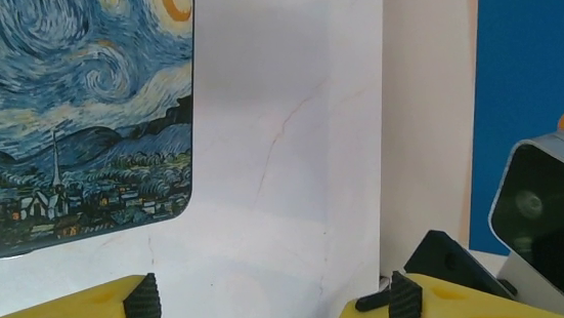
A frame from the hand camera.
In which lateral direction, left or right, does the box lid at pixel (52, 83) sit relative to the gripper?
left
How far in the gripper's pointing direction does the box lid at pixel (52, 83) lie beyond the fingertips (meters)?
0.081
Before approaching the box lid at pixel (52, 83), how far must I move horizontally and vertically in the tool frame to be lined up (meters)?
0.086 left / 0.026 up
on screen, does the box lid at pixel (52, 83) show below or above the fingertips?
above
